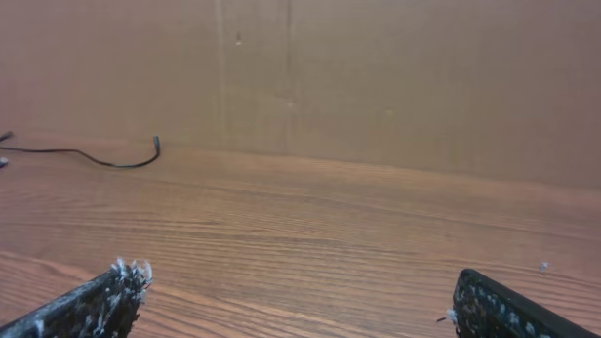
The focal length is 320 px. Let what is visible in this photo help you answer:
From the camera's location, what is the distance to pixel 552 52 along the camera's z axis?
1.609ft

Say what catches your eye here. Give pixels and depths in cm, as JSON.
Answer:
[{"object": "brown cardboard wall", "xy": [383, 72], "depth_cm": 56.0}]

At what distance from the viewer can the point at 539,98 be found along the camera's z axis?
1.704 feet

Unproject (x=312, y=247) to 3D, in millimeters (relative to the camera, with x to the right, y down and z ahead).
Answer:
(15, 99, 399)

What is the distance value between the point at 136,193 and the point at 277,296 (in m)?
0.317

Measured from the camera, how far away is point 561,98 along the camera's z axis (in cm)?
51.2

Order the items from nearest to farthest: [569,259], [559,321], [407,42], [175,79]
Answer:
1. [559,321]
2. [569,259]
3. [407,42]
4. [175,79]

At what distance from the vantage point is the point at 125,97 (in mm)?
699

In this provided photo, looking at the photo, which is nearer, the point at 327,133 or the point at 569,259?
the point at 569,259

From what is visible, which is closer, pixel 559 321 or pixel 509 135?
pixel 559 321

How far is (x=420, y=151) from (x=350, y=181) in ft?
0.502

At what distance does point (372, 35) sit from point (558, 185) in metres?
0.427

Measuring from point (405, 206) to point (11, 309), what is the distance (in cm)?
48.6

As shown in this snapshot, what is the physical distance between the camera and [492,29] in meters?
0.497

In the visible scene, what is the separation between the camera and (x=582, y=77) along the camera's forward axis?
49.4 centimetres

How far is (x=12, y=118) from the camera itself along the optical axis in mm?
800

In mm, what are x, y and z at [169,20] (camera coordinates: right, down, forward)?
(-254, -288, 609)

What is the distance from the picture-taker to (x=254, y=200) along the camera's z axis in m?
0.498
